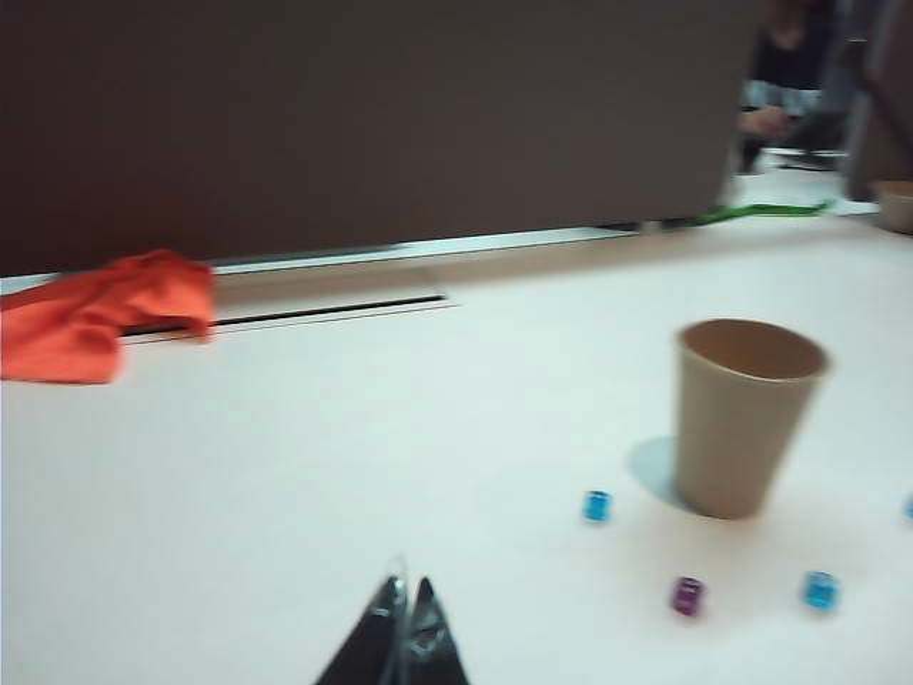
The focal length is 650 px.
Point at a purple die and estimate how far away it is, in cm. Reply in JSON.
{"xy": [686, 598], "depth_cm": 29.5}
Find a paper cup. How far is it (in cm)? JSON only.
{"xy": [736, 428], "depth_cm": 32.6}
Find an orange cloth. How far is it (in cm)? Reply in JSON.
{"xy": [62, 327], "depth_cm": 53.8}
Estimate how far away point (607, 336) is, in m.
0.57
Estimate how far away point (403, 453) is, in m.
0.41
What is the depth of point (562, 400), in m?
0.47
